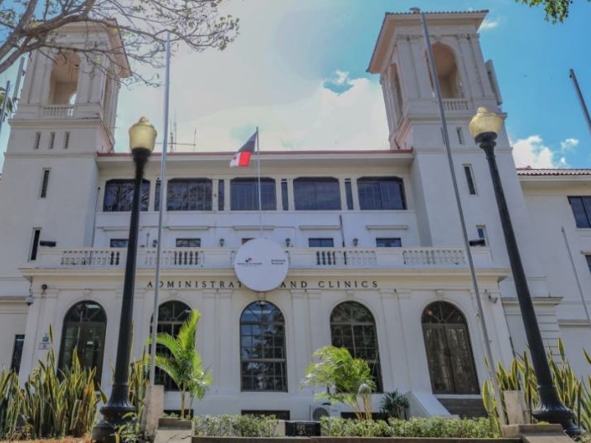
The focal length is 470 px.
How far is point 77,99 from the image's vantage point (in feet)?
85.4

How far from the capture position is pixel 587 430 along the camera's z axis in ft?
29.2

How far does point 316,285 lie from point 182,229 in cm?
839

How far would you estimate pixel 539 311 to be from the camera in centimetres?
2203

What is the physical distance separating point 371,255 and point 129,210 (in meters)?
12.9

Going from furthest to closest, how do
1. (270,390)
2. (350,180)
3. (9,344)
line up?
(350,180) > (9,344) > (270,390)

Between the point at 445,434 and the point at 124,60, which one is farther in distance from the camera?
the point at 124,60

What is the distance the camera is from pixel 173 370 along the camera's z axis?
13054 millimetres

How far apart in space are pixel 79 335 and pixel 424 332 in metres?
13.5

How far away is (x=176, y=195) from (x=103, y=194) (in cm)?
391

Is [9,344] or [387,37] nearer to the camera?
[9,344]

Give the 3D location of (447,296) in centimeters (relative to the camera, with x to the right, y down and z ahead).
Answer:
(620, 306, 1897)

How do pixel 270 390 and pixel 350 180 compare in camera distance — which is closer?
pixel 270 390

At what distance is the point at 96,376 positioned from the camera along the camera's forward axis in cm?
1729

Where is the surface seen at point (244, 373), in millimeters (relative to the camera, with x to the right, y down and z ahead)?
(-1963, 5828, 17783)

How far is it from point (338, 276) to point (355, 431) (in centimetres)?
856

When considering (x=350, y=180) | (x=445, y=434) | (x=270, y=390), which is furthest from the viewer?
(x=350, y=180)

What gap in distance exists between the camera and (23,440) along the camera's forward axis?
26.0 ft

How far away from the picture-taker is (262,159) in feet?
81.4

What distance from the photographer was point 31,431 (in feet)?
26.7

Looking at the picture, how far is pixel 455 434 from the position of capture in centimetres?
1083

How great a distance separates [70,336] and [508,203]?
69.4 ft

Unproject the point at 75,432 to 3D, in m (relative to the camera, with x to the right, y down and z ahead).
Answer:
(-3.93, 3.78, 8.29)
